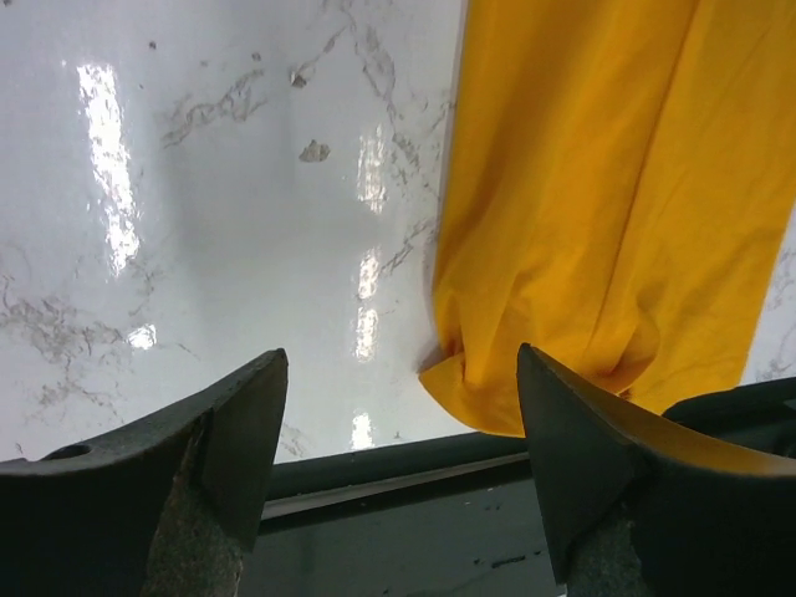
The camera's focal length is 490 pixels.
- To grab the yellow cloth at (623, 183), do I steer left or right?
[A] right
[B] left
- A
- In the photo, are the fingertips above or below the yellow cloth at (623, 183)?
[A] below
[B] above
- A
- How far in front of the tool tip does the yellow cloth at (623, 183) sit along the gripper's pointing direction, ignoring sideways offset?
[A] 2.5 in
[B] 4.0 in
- B
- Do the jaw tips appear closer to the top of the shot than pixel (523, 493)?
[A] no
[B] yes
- B
